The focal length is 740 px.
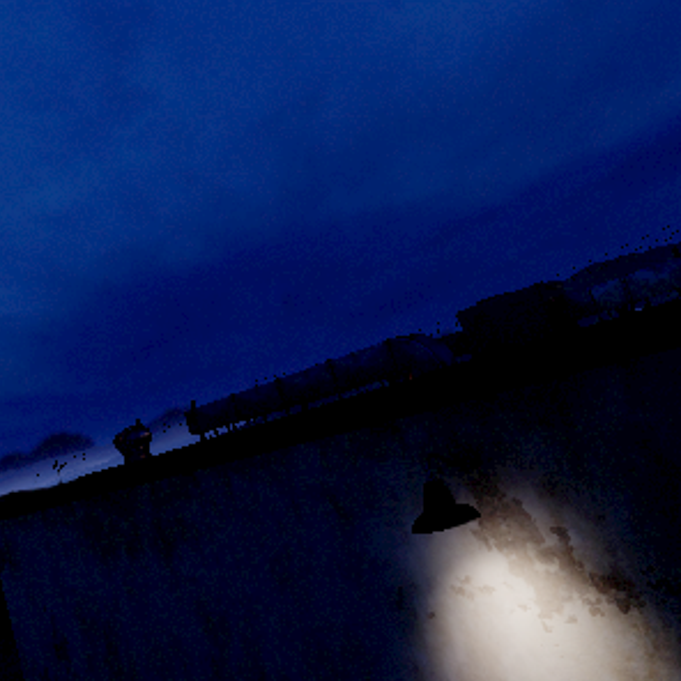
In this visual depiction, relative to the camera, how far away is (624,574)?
16.2ft

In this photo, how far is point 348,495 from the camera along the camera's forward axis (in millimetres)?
6159

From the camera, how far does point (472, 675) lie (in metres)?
5.68

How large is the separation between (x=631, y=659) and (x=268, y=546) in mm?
3044

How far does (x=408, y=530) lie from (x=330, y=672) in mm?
1688

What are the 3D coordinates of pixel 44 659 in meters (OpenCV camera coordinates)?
(-4.04, 4.38, 9.70)

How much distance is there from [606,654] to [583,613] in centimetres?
27

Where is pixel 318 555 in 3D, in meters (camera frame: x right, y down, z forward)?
(-0.21, 1.85, 6.44)

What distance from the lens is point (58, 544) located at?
9.12 m

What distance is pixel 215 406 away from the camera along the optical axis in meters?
11.5

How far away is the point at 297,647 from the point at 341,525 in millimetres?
1370

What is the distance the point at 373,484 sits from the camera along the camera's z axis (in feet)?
19.7

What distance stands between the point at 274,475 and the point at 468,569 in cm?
187

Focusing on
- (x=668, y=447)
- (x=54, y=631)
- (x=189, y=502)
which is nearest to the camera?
(x=668, y=447)

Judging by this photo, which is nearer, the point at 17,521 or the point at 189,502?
the point at 189,502

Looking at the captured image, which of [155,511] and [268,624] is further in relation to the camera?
[155,511]

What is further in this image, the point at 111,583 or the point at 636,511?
the point at 111,583

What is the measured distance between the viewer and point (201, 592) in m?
7.47

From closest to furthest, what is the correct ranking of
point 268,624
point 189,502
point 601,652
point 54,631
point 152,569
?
point 601,652 → point 268,624 → point 189,502 → point 152,569 → point 54,631

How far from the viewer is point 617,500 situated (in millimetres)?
4897

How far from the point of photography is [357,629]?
247 inches

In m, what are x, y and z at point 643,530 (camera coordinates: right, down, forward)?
(1.78, 1.14, 4.83)

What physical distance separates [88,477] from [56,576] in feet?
6.19
